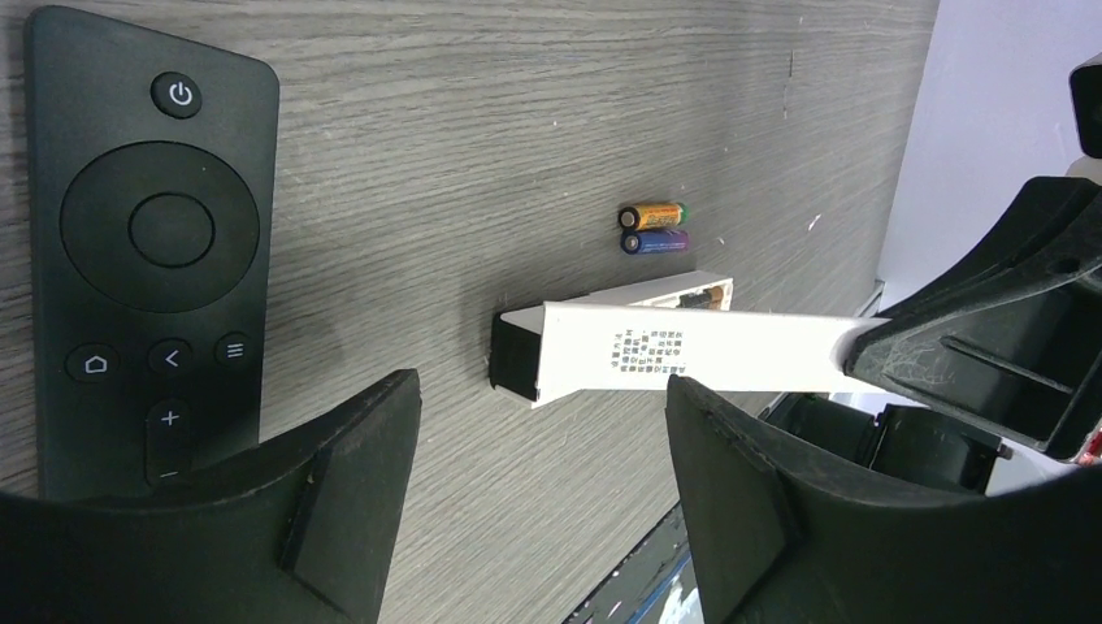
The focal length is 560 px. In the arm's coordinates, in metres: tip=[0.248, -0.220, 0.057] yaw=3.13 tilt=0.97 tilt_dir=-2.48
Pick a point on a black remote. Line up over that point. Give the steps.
Black remote: at (151, 107)
Spot straight below the gripper: (432, 340)
Gap right in the picture ≈ -0.068 m
Gap up in the picture ≈ 0.068 m
Picture right, in the arm's axes = (cos(yaw), sin(yaw)) = (cos(3.13), sin(3.13)) = (-1.000, 0.012)
Picture up, in the arm's axes = (-sin(yaw), cos(yaw)) = (-0.012, -1.000)
Move = gap right × picture right + gap up × picture up = -0.068 × (-1.000, 0.012) + 0.068 × (-0.012, -1.000) = (0.067, -0.069) m
New position = tip + move = (0.248, -0.220) + (0.067, -0.069) = (0.315, -0.289) m
Distance to move = √(0.067² + (-0.069)²) = 0.096 m
Lined up to begin with (within 0.02 m)? 0.096 ≥ 0.02, so no
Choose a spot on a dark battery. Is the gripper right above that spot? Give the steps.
Dark battery: at (663, 241)
Spot straight below the gripper: (432, 340)
Gap right in the picture ≈ 0.120 m
Gap up in the picture ≈ 0.015 m
Picture right, in the arm's axes = (cos(yaw), sin(yaw)) = (cos(3.13), sin(3.13)) = (-1.000, 0.012)
Picture up, in the arm's axes = (-sin(yaw), cos(yaw)) = (-0.012, -1.000)
Move = gap right × picture right + gap up × picture up = 0.120 × (-1.000, 0.012) + 0.015 × (-0.012, -1.000) = (-0.120, -0.014) m
New position = tip + move = (0.248, -0.220) + (-0.120, -0.014) = (0.128, -0.234) m
Distance to move = √((-0.120)² + (-0.014)²) = 0.121 m
Lined up (within 0.02 m)? 0.121 ≥ 0.02, so no
